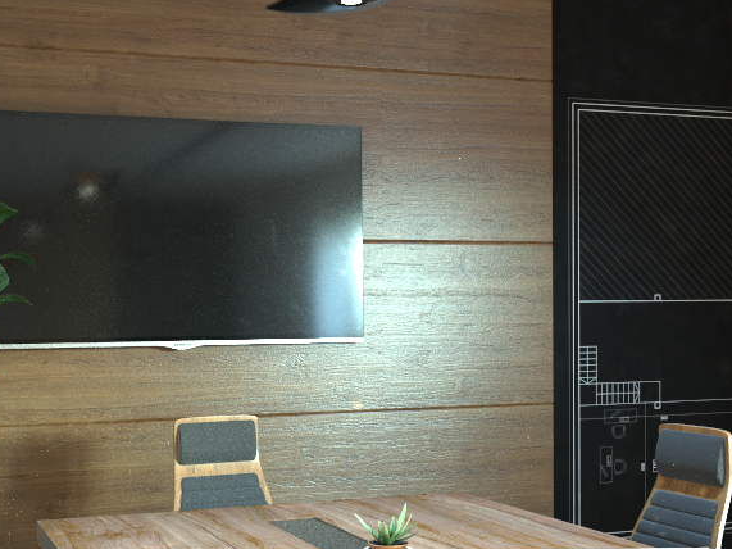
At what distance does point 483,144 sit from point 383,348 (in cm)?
131

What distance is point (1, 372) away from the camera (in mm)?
5498

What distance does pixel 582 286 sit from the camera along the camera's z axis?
273 inches

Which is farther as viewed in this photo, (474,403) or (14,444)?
(474,403)

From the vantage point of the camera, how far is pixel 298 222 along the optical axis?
6069 millimetres

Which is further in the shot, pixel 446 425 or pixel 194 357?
pixel 446 425

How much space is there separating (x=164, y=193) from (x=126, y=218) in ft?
0.79

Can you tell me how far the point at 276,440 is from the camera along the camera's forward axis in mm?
6033

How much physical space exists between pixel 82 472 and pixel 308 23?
8.71 ft

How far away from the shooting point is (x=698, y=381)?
7.23 meters

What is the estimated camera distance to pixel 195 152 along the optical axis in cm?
587

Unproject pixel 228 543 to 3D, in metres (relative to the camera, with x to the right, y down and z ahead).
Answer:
(-0.46, 0.89, 3.71)

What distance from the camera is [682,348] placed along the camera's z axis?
7195 mm

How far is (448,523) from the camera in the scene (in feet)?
13.3

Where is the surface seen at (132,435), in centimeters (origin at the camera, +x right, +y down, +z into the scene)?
(-120, 82, 573)

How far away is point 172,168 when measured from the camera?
5.81 meters

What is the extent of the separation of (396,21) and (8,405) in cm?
295

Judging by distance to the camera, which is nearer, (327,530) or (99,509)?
(327,530)

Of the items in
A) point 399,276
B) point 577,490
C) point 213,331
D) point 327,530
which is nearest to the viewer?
point 327,530

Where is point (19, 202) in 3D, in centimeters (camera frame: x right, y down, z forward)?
(-169, -35, 551)

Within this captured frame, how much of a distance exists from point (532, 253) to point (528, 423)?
990mm

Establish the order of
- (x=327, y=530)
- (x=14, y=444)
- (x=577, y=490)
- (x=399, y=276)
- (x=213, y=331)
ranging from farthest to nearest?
1. (x=577, y=490)
2. (x=399, y=276)
3. (x=213, y=331)
4. (x=14, y=444)
5. (x=327, y=530)

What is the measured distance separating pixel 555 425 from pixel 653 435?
701mm
